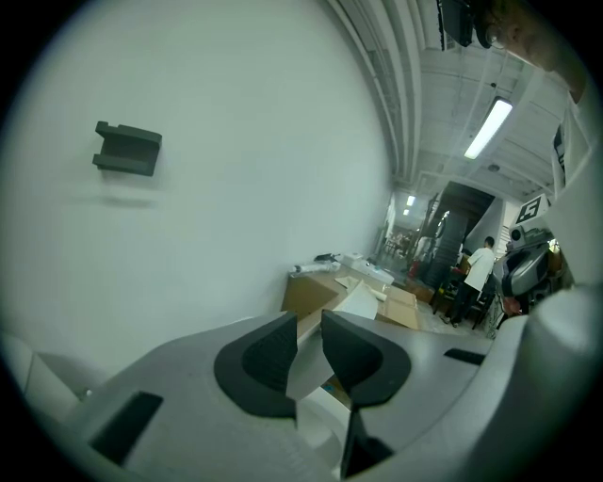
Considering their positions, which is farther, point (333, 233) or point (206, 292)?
point (333, 233)

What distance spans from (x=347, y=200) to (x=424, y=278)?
2.941 m

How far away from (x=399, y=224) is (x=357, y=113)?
140.68 inches

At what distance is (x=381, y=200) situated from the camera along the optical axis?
2484mm

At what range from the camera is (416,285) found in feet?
8.060

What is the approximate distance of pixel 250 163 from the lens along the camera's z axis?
0.477m

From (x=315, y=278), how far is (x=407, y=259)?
3773mm

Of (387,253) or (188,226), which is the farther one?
(387,253)

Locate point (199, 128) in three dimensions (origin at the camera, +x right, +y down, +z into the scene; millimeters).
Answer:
(-320, -341, 296)

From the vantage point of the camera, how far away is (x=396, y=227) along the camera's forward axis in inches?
145.38

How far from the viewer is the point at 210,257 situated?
1.550 feet

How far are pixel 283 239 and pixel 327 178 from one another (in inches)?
20.38

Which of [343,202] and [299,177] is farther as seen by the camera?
[343,202]

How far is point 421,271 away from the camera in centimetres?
275.5

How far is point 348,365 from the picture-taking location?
2.77 inches

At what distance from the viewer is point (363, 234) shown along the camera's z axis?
6.943 ft

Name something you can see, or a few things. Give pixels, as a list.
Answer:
- dark bracket [128, 149]
- thin white lid [361, 300]

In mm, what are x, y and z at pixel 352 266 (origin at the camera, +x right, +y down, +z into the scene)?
(460, 247, 1361)
